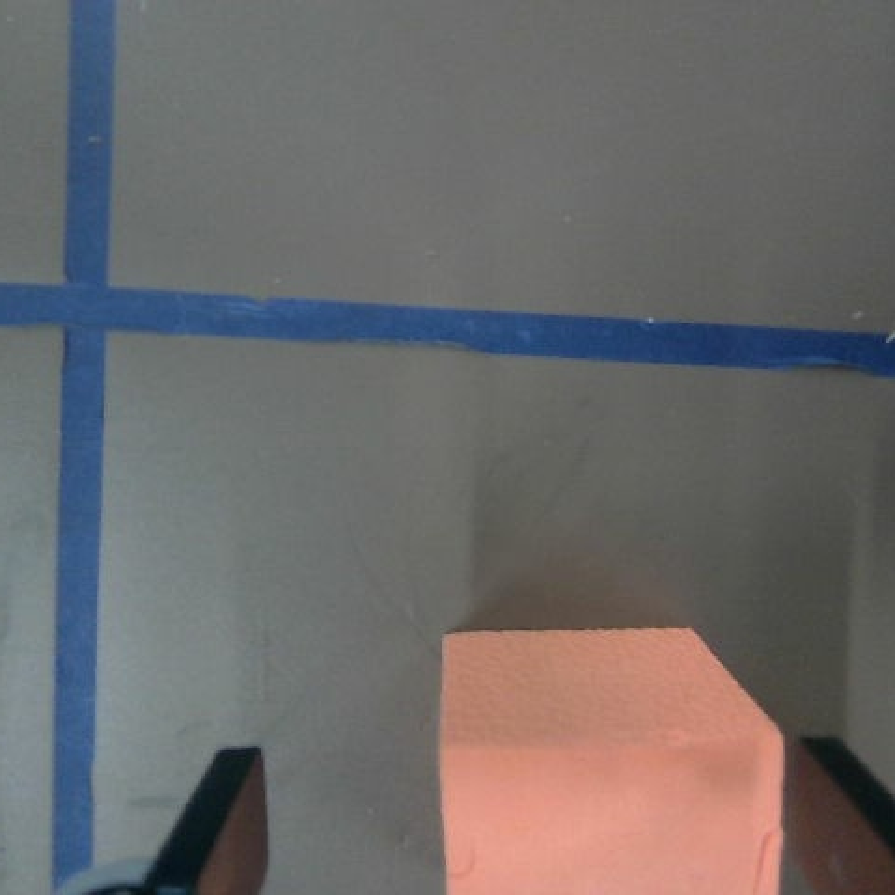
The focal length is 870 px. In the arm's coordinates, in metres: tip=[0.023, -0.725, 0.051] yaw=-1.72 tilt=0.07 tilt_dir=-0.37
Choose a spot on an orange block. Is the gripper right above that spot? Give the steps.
Orange block: at (614, 765)
Where the gripper would land: (523, 761)
Error right in the image ~ 0.015 m
Error up in the image ~ 0.004 m
Image right, in the arm's axes = (cos(yaw), sin(yaw)) = (cos(-1.72), sin(-1.72)) = (-0.149, -0.989)
Image up, in the arm's axes = (-sin(yaw), cos(yaw)) = (0.989, -0.149)
Move = error right * image right + error up * image up = 0.015 * (-0.149, -0.989) + 0.004 * (0.989, -0.149) = (0.002, -0.015) m
New position = tip + move = (0.023, -0.725) + (0.002, -0.015) = (0.025, -0.740) m
Length of the move = sqrt(0.002**2 + (-0.015)**2) = 0.015 m
Lined up (within 0.02 m)? 0.015 < 0.02, so yes
